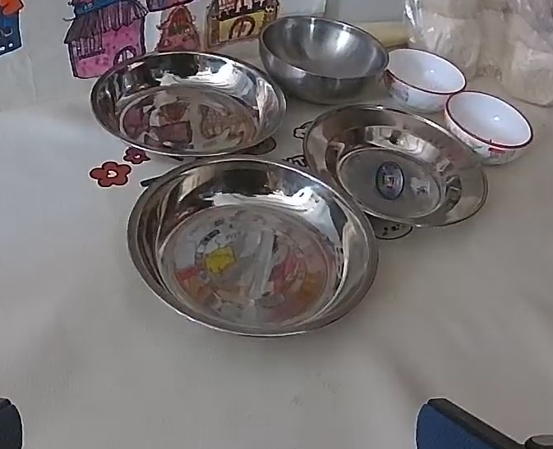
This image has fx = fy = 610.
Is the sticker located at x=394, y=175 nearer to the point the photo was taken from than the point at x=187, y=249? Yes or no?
No.

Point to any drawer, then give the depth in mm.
I can't find the drawer in this picture.

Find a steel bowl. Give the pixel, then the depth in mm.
x=324, y=57, 599 mm

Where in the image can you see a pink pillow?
There isn't a pink pillow in this view.

